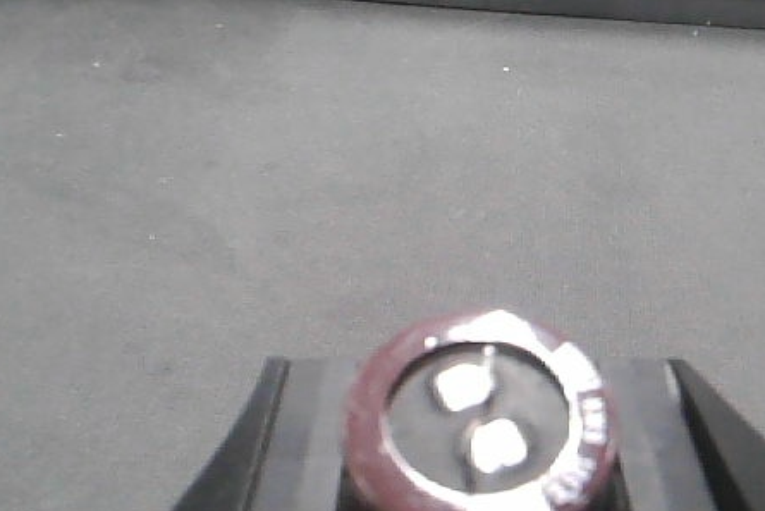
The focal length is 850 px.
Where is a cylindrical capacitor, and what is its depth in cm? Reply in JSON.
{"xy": [482, 417], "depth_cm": 9.0}
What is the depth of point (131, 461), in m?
0.496
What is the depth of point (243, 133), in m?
0.747
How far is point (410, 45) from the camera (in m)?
0.864
